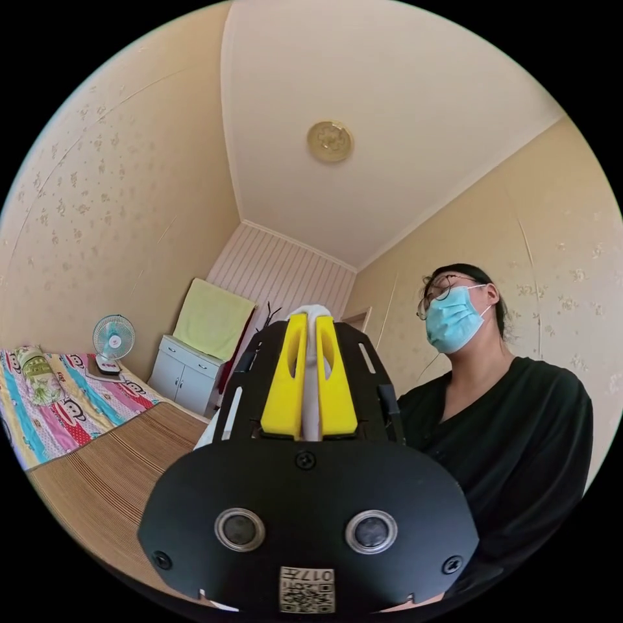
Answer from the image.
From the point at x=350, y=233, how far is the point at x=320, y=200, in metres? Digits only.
0.72
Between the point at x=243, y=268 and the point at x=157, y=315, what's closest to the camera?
point at x=157, y=315
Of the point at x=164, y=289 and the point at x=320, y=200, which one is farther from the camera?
point at x=320, y=200
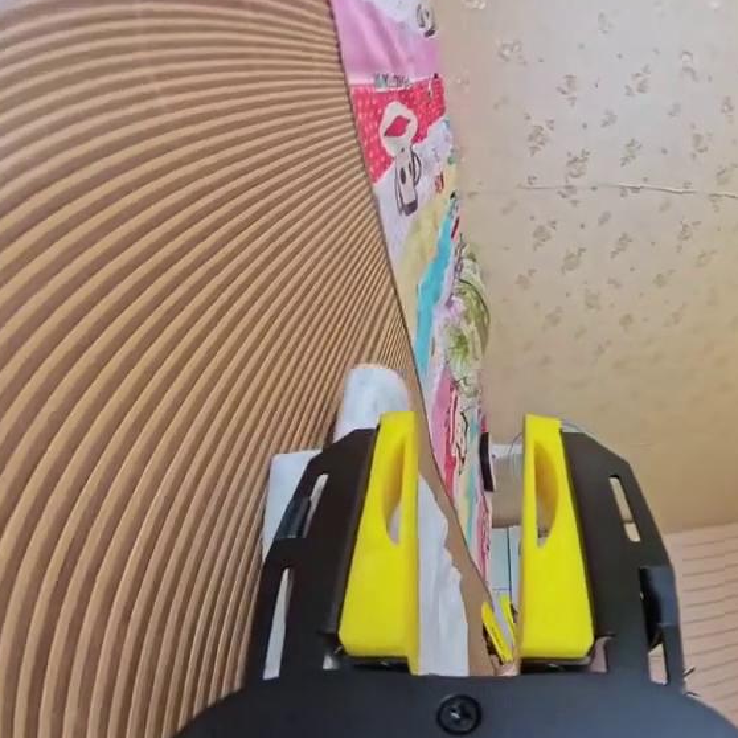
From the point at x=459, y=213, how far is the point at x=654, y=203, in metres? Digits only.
0.65
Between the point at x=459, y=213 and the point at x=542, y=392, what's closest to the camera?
point at x=459, y=213
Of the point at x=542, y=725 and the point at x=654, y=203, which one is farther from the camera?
point at x=654, y=203
